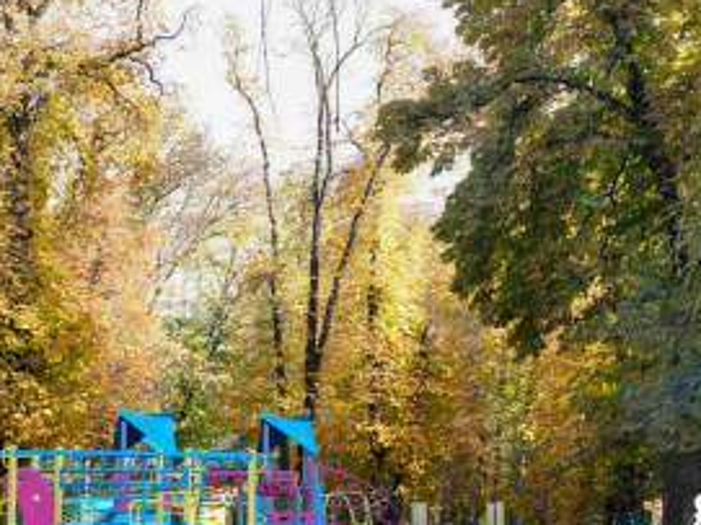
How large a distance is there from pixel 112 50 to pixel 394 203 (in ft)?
30.0

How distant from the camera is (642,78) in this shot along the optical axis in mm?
22768

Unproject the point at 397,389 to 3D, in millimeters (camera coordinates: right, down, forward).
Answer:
(1104, 3017, 41801)

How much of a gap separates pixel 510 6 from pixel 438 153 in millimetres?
2313

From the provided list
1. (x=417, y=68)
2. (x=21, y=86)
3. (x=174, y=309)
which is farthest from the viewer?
(x=174, y=309)

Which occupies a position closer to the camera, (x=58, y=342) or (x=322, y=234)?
(x=58, y=342)

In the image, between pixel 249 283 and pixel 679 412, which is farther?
pixel 249 283

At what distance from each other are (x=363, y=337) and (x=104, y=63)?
989 centimetres

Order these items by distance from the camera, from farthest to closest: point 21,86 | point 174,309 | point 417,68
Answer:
point 174,309 > point 417,68 > point 21,86

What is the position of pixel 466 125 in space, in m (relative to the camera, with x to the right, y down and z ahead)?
(1.62, -1.90, 24.46)

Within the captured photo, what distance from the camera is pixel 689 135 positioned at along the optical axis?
20.8m

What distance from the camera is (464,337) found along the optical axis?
43.1 metres

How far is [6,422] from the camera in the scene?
33250 mm

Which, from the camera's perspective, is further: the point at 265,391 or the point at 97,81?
the point at 265,391

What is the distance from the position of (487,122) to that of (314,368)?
16572mm

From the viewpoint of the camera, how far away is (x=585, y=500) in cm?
4074

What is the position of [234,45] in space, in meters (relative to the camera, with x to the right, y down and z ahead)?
(-2.65, -4.99, 41.19)

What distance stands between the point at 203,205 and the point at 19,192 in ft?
34.2

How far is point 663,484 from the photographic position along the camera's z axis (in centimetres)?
2752

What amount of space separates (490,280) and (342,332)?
52.4 feet

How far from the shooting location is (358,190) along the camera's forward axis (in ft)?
135

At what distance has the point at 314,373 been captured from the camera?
3918 centimetres

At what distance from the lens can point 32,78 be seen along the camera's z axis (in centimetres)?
3379
